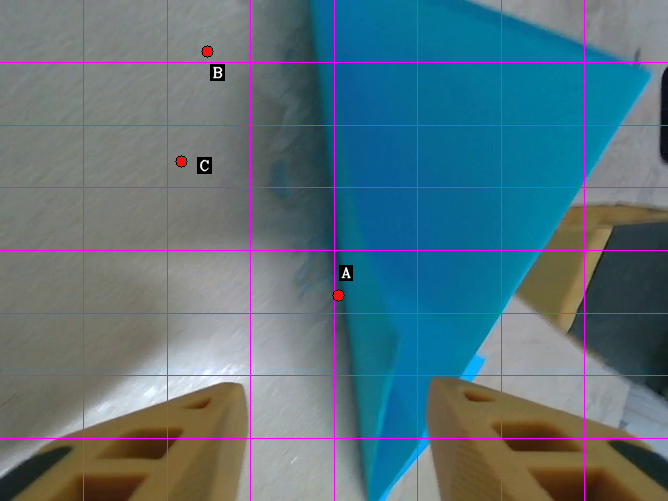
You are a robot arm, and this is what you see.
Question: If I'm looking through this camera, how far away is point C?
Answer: That's 95 mm.

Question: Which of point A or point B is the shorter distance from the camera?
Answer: point B

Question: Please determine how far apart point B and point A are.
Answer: 84 mm or so.

